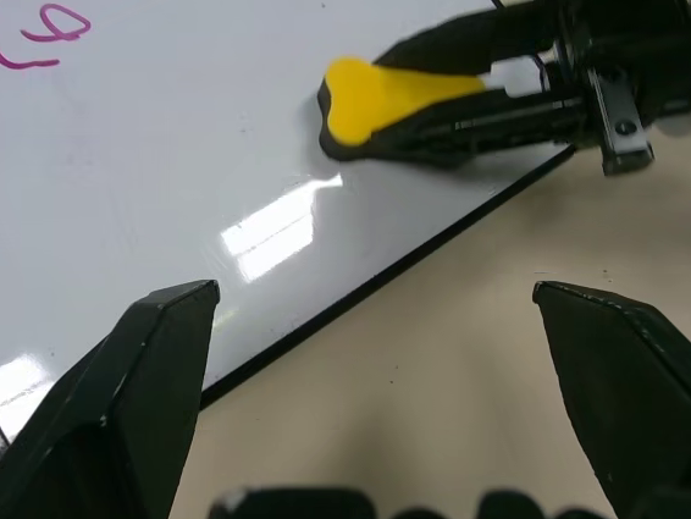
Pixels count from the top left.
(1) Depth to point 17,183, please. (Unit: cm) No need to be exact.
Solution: In camera coordinates, point 17,183 has a depth of 16 centimetres.
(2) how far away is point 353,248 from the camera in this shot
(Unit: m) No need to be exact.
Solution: The distance between the lens and point 353,248 is 0.19 metres.
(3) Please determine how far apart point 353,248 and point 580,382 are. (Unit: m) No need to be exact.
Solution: The straight-line distance between point 353,248 and point 580,382 is 0.11 metres.
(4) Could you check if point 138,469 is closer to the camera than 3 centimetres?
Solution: No
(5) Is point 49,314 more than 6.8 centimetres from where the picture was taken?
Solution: Yes
